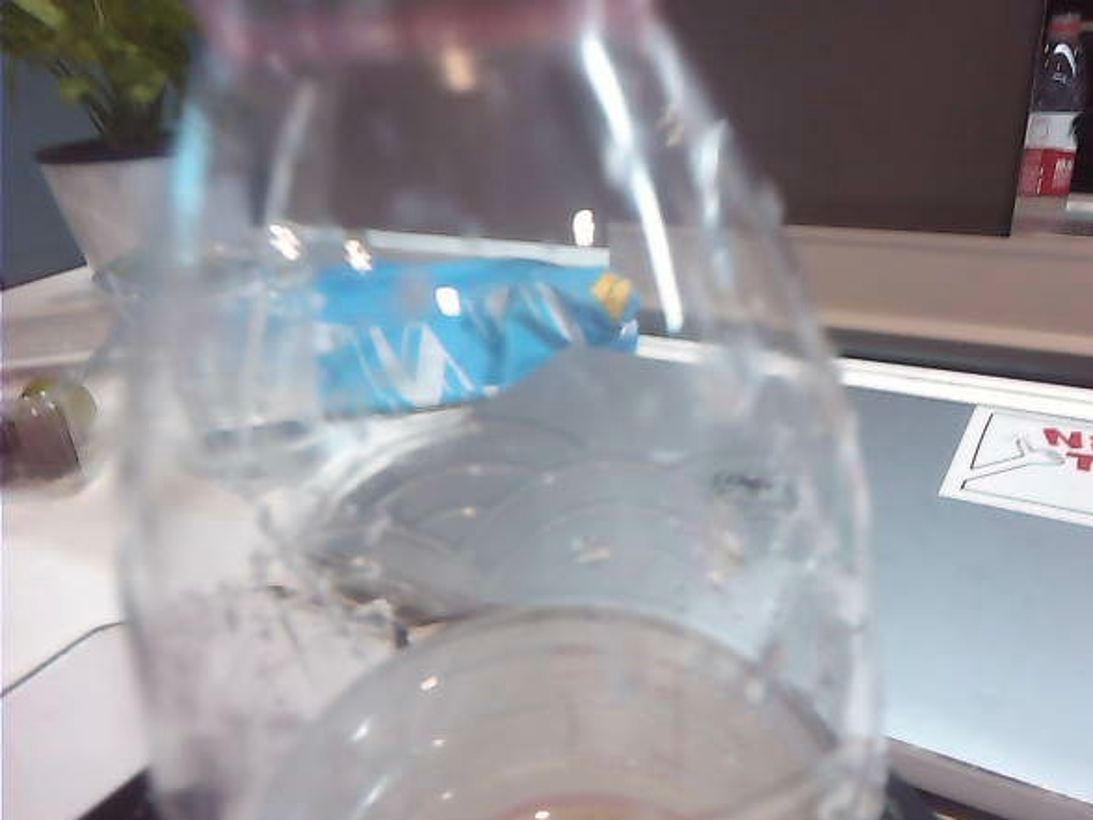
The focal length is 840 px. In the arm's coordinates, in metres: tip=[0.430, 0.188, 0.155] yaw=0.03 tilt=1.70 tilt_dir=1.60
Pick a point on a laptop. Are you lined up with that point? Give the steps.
Laptop: pixel (1041, 616)
Spot straight below the gripper: below the image
Error right in the image ≈ 0.140 m
Error up in the image ≈ 0.152 m
Image right, in the arm's axes = (cos(yaw), sin(yaw)) = (cos(0.03), sin(0.03)) = (1.000, 0.030)
Image up, in the arm's axes = (-sin(yaw), cos(yaw)) = (-0.030, 1.000)
Move = error right · image right + error up · image up = 0.140 · (1.000, 0.030) + 0.152 · (-0.030, 1.000) = (0.135, 0.156) m
New position = tip + move = (0.430, 0.188) + (0.135, 0.156) = (0.565, 0.344) m
Distance to move = √(0.135² + 0.156²) = 0.206 m
Lined up (within 0.02 m)? 0.206 ≥ 0.02, so no
